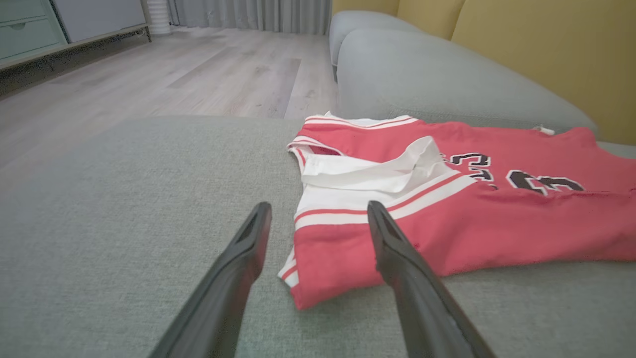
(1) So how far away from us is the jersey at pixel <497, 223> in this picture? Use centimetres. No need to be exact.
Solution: 17
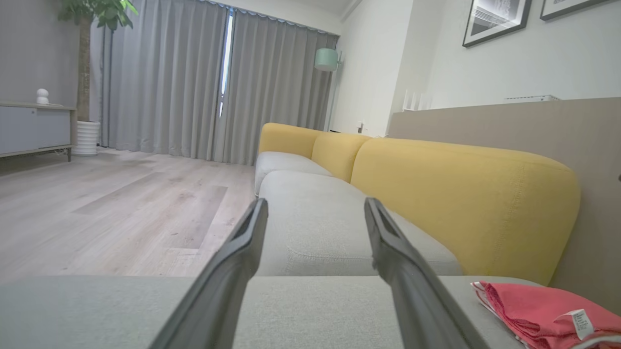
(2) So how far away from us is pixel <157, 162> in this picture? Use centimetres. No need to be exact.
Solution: 280
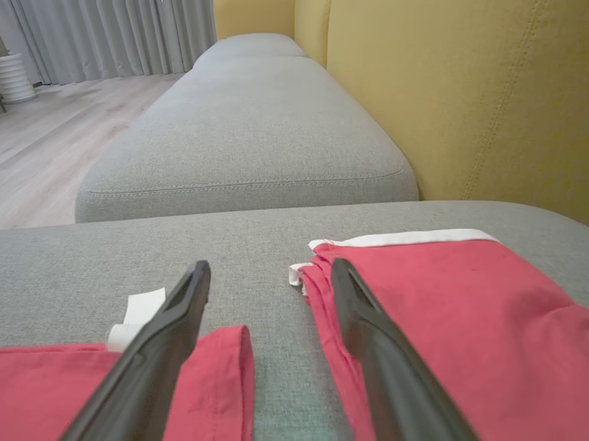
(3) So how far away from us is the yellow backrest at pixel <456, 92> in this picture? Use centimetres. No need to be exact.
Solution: 44
